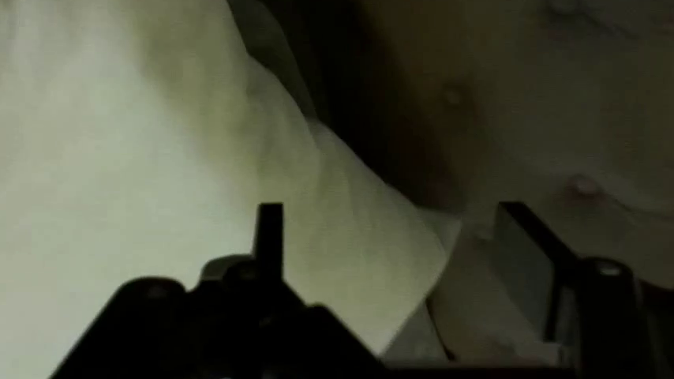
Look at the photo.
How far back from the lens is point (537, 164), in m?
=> 0.541
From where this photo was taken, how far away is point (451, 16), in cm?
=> 43.7
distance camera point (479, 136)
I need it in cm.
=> 51.9
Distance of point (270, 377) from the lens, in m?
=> 0.102
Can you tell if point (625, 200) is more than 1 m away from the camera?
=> no
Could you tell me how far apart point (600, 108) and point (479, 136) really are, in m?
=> 0.097
